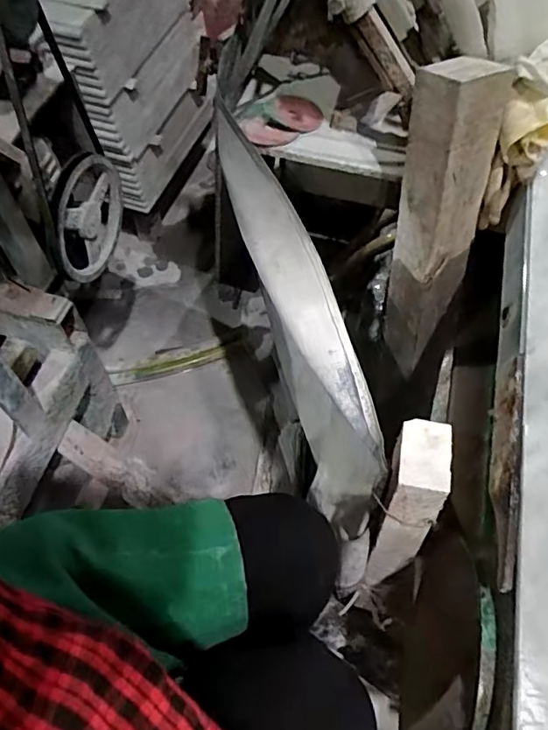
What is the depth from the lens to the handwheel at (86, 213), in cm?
84.5
